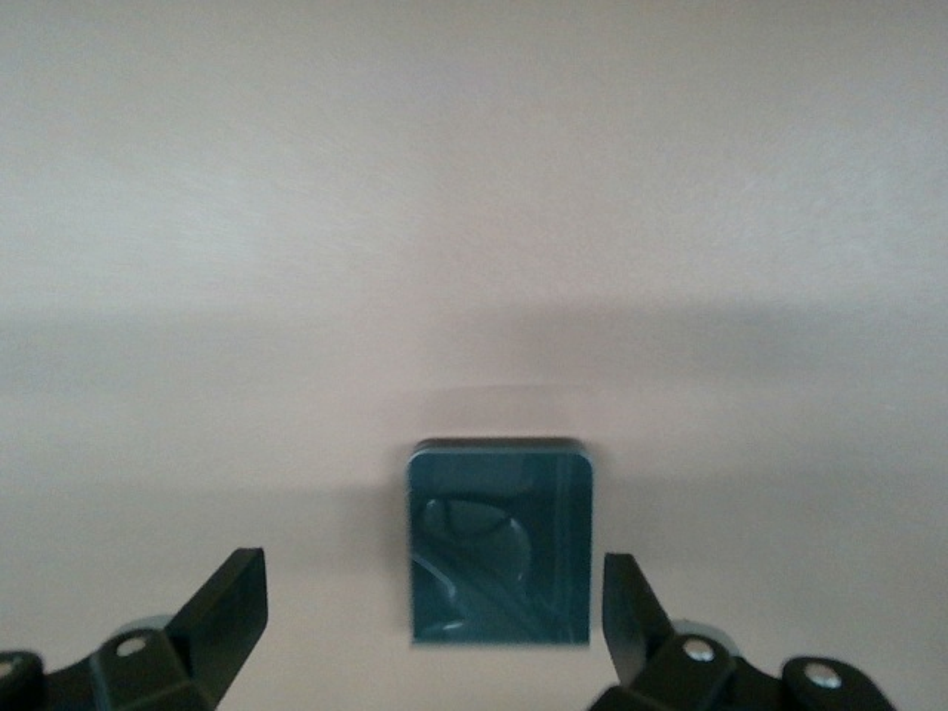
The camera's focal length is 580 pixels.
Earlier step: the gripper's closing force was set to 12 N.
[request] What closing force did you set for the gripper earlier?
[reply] The closing force was set to 12 N.
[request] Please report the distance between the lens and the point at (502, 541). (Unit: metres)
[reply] I'd estimate 0.230 m.
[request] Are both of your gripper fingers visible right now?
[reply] Yes, both fingers are visible.
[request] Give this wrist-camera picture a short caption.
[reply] A shiny teal object on a pale surface near an open black gripper.
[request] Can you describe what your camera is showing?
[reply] A dark teal, glossy rectangular object with two rounded corners sits on a plain pale surface, with two black gripper fingers reaching in from the bottom corners.
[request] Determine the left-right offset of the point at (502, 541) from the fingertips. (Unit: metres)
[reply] Something like 0.021 m right.
